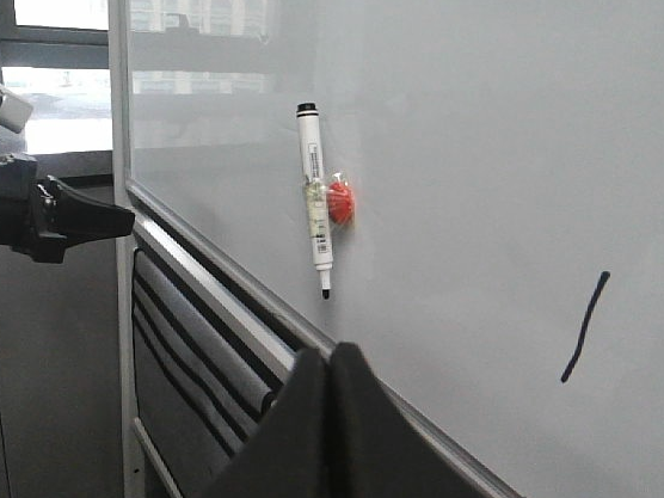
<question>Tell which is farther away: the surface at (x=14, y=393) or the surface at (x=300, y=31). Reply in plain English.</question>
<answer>The surface at (x=14, y=393) is the more distant one.</answer>
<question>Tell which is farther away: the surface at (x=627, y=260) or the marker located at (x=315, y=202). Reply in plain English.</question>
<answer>The marker located at (x=315, y=202) is the more distant one.</answer>
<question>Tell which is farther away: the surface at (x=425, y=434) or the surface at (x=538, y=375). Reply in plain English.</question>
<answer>The surface at (x=425, y=434) is the more distant one.</answer>
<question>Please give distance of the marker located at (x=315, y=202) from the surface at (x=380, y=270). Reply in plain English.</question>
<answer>It's about 6.4 cm.</answer>
